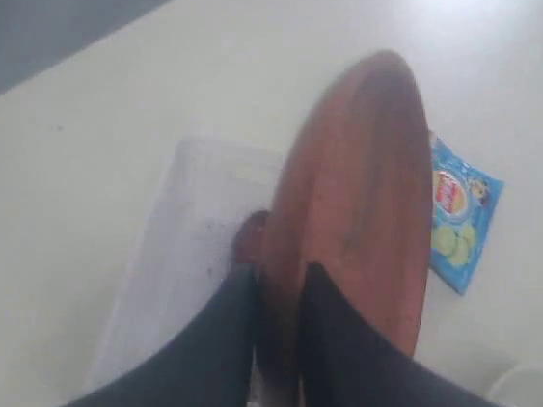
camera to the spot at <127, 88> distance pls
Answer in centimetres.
Looks like 47.1 centimetres.

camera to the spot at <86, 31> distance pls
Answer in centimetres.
Looks like 49.5 centimetres.

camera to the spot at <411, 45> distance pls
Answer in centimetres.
Looks like 57.6 centimetres.

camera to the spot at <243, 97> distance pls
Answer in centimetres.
Looks like 49.0 centimetres.

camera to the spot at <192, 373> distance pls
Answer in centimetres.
Looks like 6.9 centimetres.

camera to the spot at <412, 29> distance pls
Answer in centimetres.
Looks like 59.0 centimetres.

